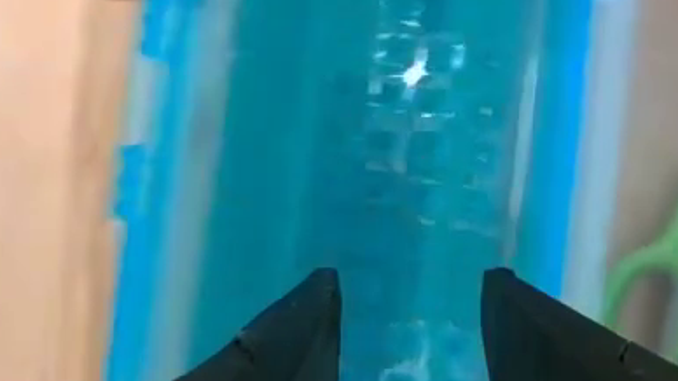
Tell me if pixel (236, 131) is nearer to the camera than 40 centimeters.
Yes.

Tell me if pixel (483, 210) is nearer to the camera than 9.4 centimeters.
No.

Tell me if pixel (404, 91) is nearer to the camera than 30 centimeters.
Yes.

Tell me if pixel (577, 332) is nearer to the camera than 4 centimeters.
No.

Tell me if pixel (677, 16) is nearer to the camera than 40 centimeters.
Yes.

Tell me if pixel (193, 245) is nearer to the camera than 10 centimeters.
No.

